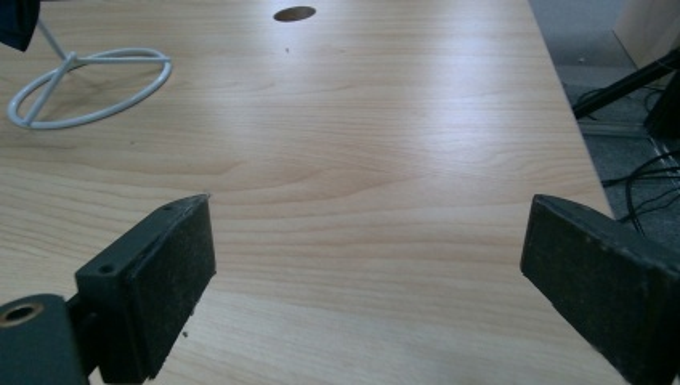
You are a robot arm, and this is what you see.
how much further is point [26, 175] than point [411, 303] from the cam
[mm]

86mm

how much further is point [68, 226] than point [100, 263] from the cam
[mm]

133mm

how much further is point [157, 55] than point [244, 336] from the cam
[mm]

204mm

